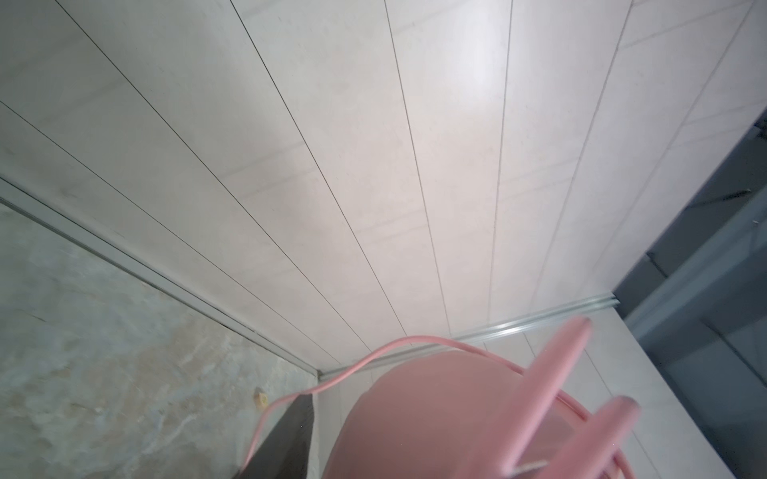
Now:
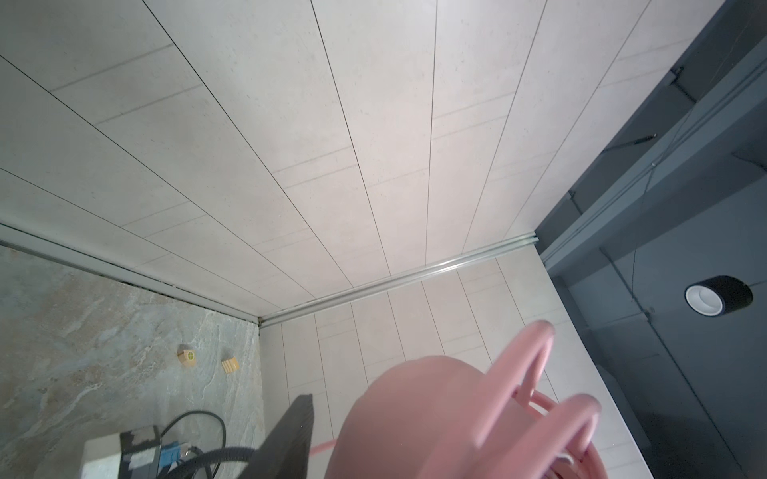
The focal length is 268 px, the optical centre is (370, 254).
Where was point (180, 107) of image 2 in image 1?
[298, 184]
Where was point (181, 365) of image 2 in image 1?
[255, 408]
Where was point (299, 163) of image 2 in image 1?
[377, 225]
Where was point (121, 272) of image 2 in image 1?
[221, 316]
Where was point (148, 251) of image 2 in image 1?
[245, 298]
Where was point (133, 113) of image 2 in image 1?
[265, 190]
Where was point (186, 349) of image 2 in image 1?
[261, 392]
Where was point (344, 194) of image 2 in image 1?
[413, 251]
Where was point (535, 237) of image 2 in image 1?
[614, 299]
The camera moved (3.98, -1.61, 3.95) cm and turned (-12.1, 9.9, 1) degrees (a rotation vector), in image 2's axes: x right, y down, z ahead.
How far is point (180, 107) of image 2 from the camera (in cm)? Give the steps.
Match in image 1: (298, 184)
Lens distortion: small, but non-square pixels can throw off triangulation
Estimated depth ≈ 29.6 cm
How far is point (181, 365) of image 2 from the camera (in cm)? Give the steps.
Match in image 1: (255, 408)
Lens distortion: small, but non-square pixels can throw off triangulation
Estimated depth ≈ 54.4 cm
